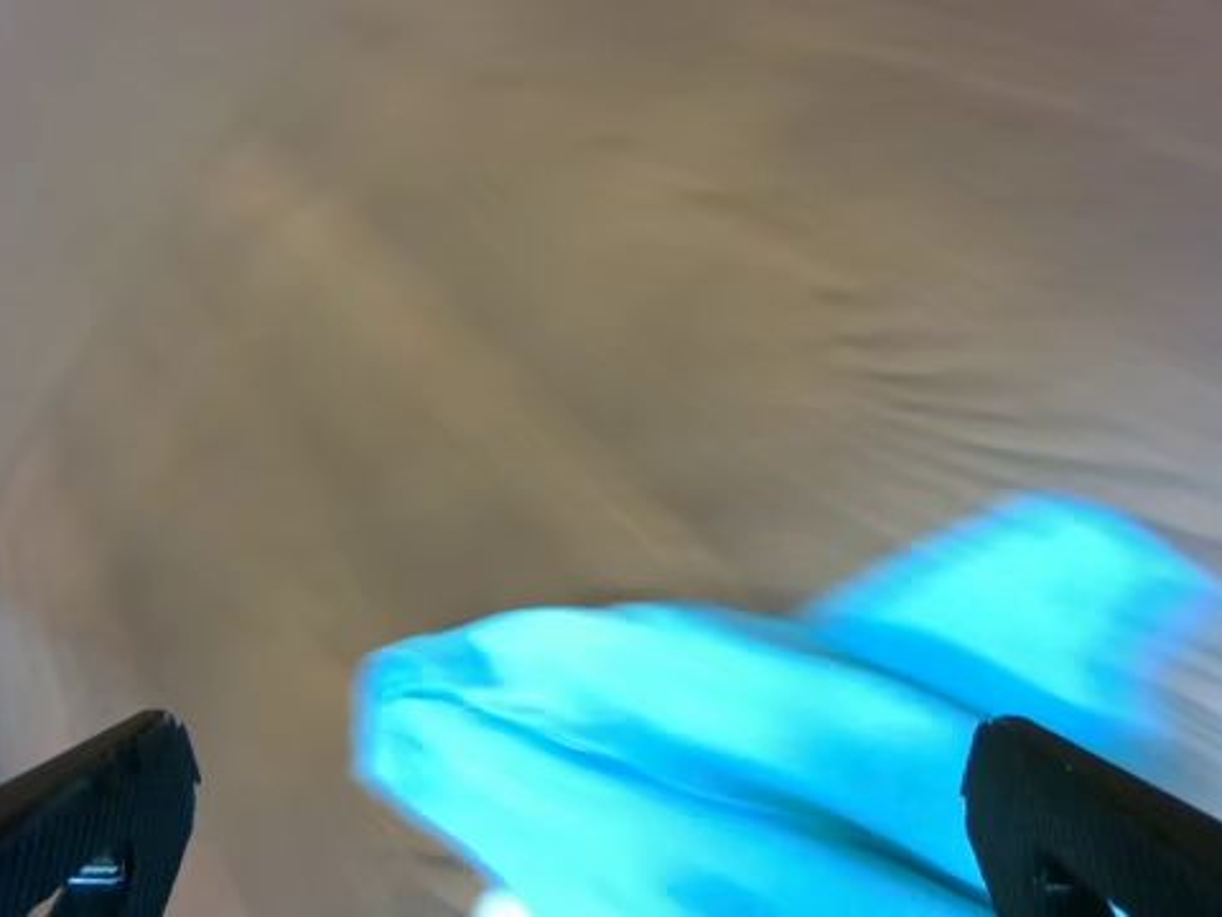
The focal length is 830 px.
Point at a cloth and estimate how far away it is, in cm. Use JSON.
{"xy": [673, 760], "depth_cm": 30.5}
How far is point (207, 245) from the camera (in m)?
0.575
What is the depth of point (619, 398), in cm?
36.3
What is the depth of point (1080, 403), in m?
0.271
